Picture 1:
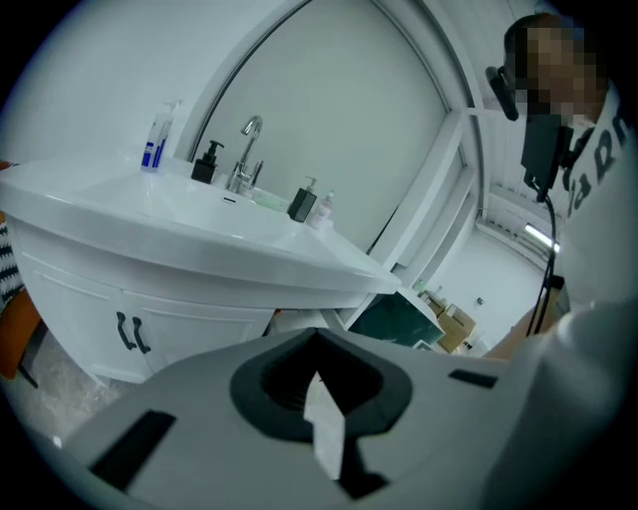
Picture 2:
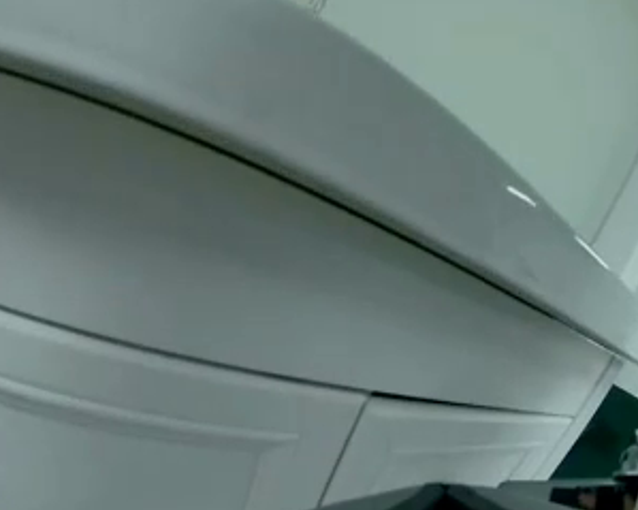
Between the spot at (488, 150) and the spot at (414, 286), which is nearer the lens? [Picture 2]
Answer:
the spot at (488, 150)
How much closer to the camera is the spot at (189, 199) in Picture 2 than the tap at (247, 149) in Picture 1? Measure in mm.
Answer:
286mm
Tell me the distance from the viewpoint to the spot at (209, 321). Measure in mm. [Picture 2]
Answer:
156mm
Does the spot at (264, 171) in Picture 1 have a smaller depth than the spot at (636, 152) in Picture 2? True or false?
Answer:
true
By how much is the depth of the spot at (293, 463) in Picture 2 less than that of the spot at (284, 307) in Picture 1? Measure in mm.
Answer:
127mm
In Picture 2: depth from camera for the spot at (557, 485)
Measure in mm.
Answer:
145mm
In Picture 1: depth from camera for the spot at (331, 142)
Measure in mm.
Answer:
760mm
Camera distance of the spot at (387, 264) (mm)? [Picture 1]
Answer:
1381mm
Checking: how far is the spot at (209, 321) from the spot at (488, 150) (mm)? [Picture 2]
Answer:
142mm
